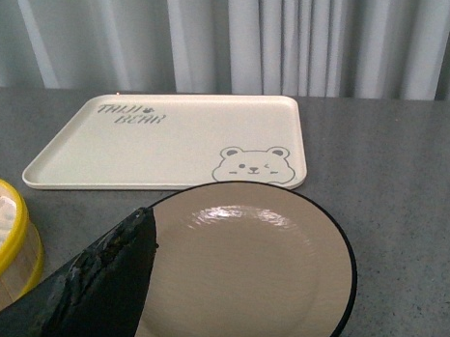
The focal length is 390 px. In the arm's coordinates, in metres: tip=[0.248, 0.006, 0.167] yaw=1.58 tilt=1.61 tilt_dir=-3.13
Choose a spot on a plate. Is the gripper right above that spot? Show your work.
Plate: pixel (243, 285)
Where the gripper would land: below the picture
Error right in the picture ≈ -0.041 m
Error up in the picture ≈ 0.169 m
Picture right, in the arm's axes = (cos(yaw), sin(yaw)) = (cos(1.58), sin(1.58)) = (-0.009, 1.000)
Picture up, in the arm's axes = (-sin(yaw), cos(yaw)) = (-1.000, -0.009)
Move = error right × picture right + error up × picture up = -0.041 × (-0.009, 1.000) + 0.169 × (-1.000, -0.009) = (-0.169, -0.043) m
New position = tip + move = (0.248, 0.006) + (-0.169, -0.043) = (0.079, -0.037) m
Distance to move = √((-0.169)² + (-0.043)²) = 0.174 m
Lined up (within 0.02 m)? 0.174 ≥ 0.02, so no
